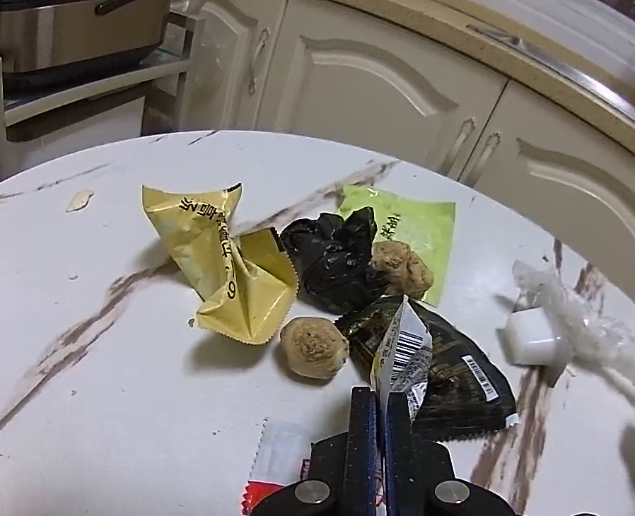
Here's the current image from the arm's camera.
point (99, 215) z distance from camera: 24.7cm.
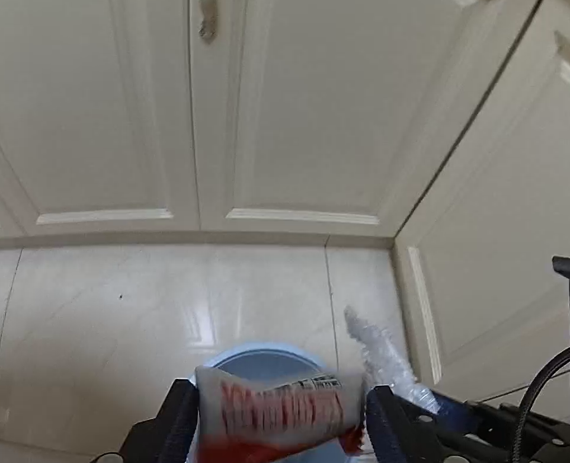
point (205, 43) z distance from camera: 41.1cm.
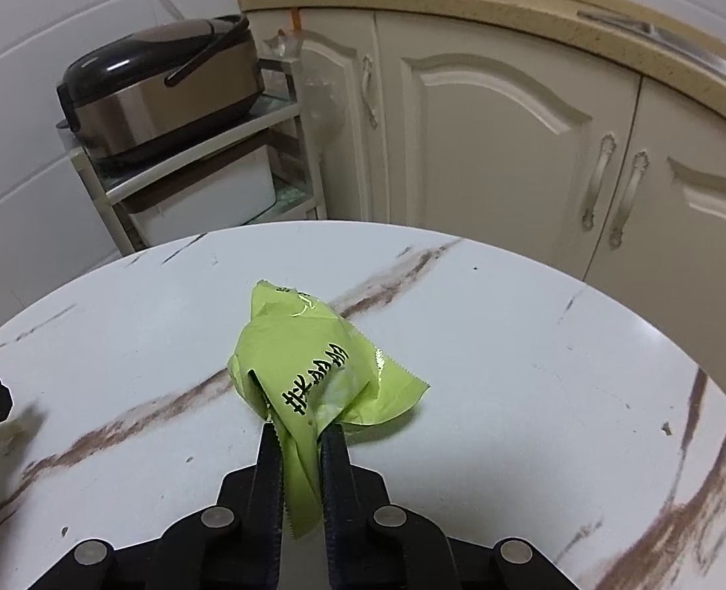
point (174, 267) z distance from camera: 20.9cm.
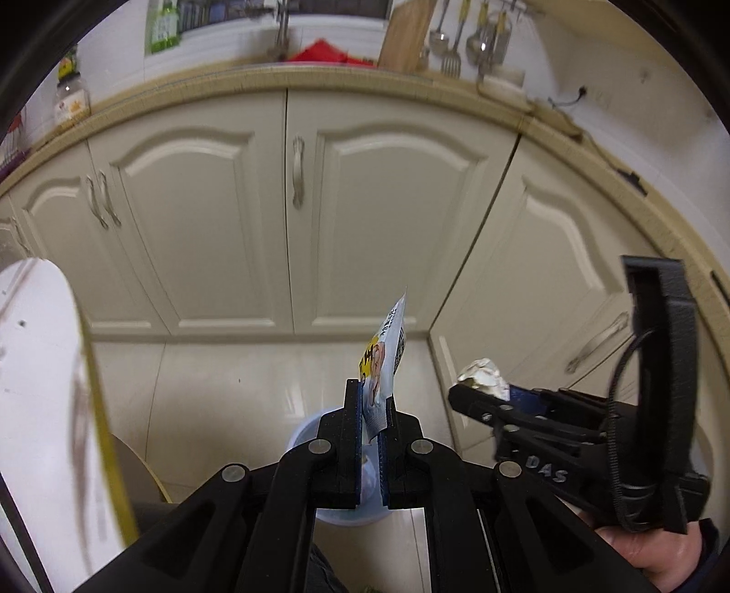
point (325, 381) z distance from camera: 88.7cm.
